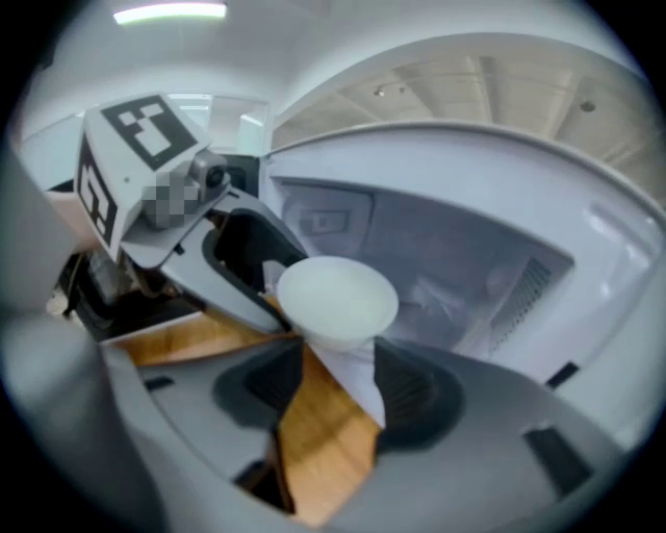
Camera distance of pixel x=227, y=340?
(A) 37.3 centimetres
(B) 19.8 centimetres
B
Let me know the depth of pixel x=387, y=146.
(A) 31.7 centimetres
(B) 3.1 centimetres
(C) 6.7 centimetres
(D) 14.5 centimetres
C
Compute the depth of pixel x=355, y=225 in camera coordinates.
(A) 38.2 centimetres
(B) 12.6 centimetres
(C) 7.2 centimetres
(D) 21.9 centimetres
A
Depth-wise, pixel x=434, y=356 or pixel x=241, y=284: which comes first?
(A) pixel x=241, y=284
(B) pixel x=434, y=356
B
Compute the depth of pixel x=368, y=148 in camera coordinates.
(A) 7.5 centimetres
(B) 13.6 centimetres
A
Find the depth of pixel x=449, y=330.
(A) 30.0 centimetres
(B) 20.8 centimetres
B
I'm wondering how far pixel x=368, y=148 is from pixel x=227, y=340.
(A) 15.3 centimetres
(B) 29.1 centimetres
(C) 8.0 centimetres
B
